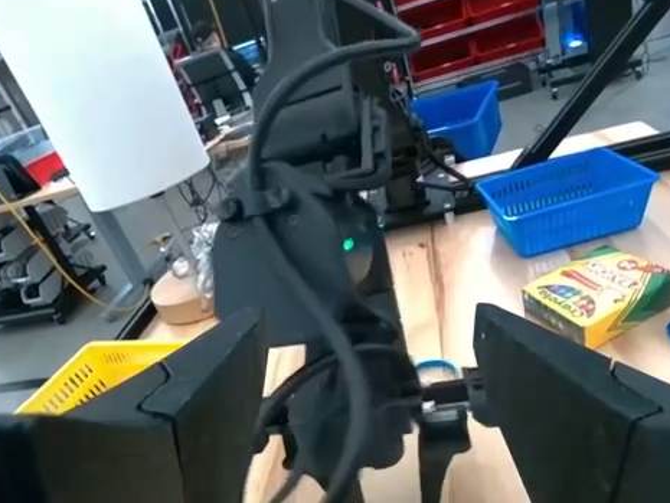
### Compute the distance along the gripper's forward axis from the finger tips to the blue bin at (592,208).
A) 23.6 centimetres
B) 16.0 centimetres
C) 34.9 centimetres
C

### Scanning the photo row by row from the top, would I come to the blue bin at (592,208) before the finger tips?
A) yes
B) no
A

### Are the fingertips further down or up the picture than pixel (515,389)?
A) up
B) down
A

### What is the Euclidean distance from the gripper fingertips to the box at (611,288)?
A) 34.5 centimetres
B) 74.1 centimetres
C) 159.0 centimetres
A

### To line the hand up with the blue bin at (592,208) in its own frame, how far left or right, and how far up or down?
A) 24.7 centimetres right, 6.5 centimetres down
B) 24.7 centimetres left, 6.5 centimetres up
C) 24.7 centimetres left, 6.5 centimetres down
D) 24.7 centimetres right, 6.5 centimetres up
A

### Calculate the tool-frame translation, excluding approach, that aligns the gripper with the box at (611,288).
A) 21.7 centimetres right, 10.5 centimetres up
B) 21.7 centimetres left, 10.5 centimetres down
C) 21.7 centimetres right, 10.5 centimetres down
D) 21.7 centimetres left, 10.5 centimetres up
C

